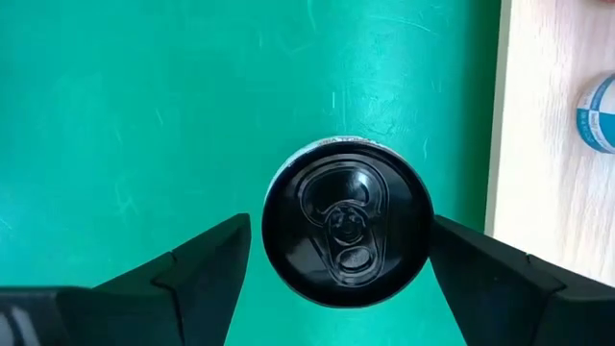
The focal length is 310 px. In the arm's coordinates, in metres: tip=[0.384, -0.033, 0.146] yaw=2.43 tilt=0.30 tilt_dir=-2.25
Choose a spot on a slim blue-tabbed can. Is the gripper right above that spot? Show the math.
Slim blue-tabbed can: at (597, 102)
Going straight down, the gripper lands at: (341, 227)
Gap right in the image ≈ 0.162 m
Gap up in the image ≈ 0.058 m
Image right, in the arm's axes = (cos(yaw), sin(yaw)) = (cos(2.43), sin(2.43)) = (-0.757, 0.653)
Image up, in the arm's axes = (-sin(yaw), cos(yaw)) = (-0.653, -0.757)
Move = gap right × image right + gap up × image up = 0.162 × (-0.757, 0.653) + 0.058 × (-0.653, -0.757) = (-0.161, 0.062) m
Goal = tip + move = (0.384, -0.033) + (-0.161, 0.062) = (0.223, 0.029) m
Distance to move = √((-0.161)² + 0.062²) = 0.173 m
Lined up (within 0.02 m)? 0.173 ≥ 0.02, so no
